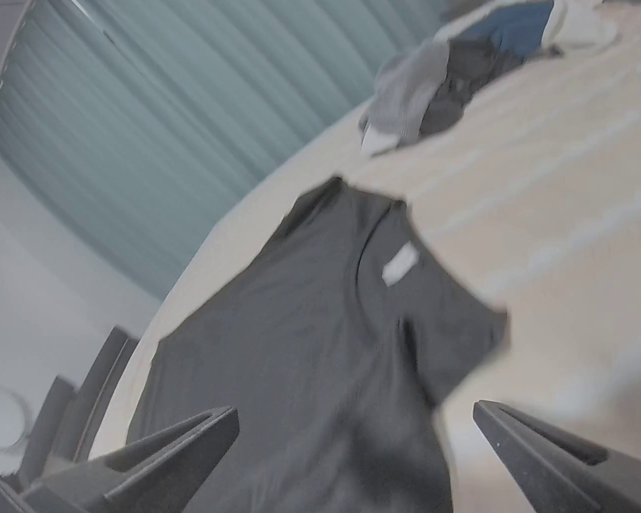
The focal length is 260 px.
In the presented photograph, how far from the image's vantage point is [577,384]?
6.6 cm

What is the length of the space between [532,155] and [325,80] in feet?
4.763

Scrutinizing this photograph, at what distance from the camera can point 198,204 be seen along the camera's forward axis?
5.917ft

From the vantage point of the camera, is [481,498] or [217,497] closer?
[481,498]

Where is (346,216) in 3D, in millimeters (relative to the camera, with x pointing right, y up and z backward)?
(31, 47, -305)

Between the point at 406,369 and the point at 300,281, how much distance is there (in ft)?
0.556

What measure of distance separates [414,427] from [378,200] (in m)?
0.221

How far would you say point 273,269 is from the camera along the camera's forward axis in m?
0.347

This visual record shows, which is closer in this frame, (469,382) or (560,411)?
(560,411)

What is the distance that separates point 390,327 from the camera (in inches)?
6.27

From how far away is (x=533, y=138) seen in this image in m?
0.183

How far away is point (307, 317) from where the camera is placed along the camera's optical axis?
0.231 meters

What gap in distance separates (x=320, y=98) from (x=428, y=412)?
1.592 m

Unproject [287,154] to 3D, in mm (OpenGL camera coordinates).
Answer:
(-208, 625, -1562)

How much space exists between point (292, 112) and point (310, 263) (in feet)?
4.634

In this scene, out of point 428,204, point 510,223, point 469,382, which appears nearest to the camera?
point 469,382

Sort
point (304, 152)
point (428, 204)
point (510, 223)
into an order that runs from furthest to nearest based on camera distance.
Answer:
point (304, 152) > point (428, 204) > point (510, 223)

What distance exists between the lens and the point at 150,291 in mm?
2424

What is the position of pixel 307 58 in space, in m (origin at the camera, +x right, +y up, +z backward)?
(-0.096, 1.083, -1.241)

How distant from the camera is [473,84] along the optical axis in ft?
1.112

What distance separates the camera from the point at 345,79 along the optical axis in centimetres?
129.9

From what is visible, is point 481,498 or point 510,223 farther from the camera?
point 510,223

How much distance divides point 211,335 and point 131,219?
211.4 cm
